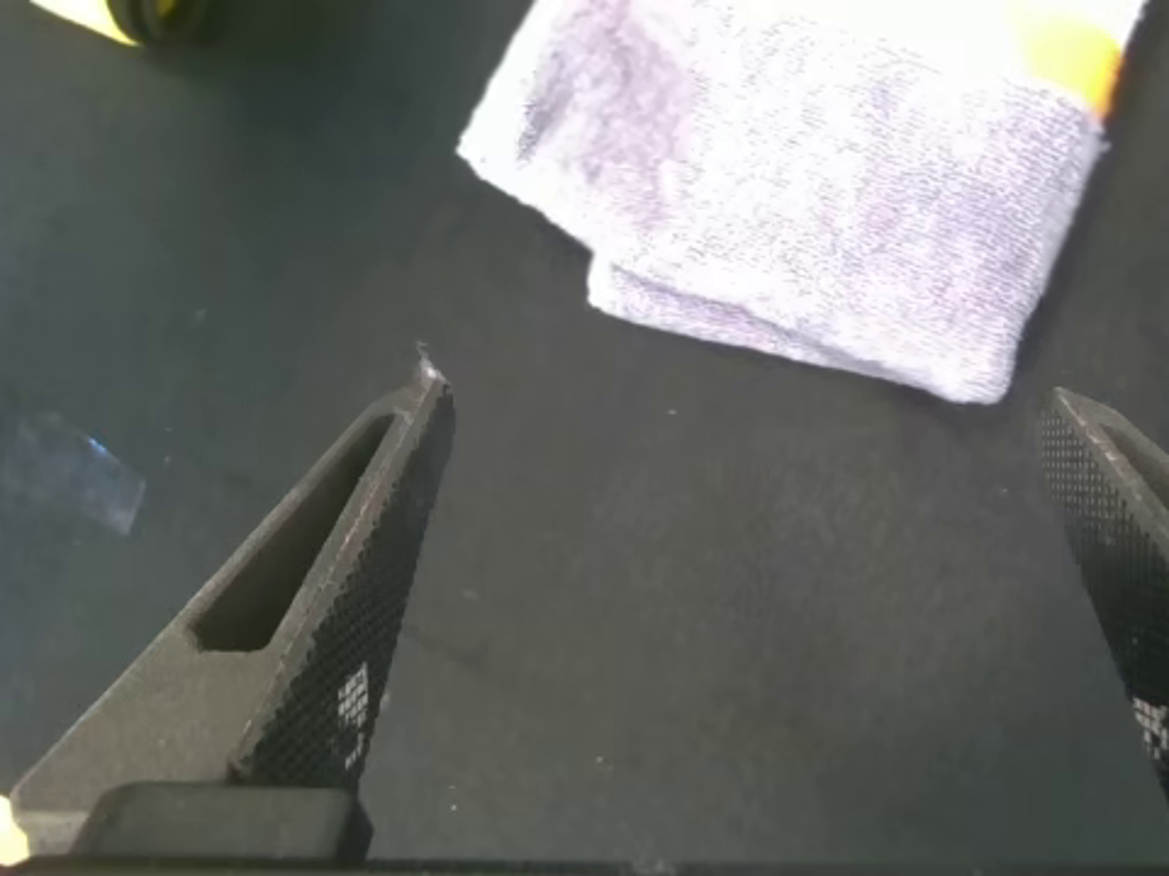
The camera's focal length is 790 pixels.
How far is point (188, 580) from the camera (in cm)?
31.1
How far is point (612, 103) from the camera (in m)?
0.228
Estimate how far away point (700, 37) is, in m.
0.234
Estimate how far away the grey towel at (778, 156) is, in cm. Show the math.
True size ≈ 16.9 cm
Edges: (490, 85), (1067, 228)
Size in the image = √((1067 - 490)² + (228 - 85)²) = 594 px
Depth = focal length × true size / size in the image = 790 × 16.9 / 594 = 22.5 cm
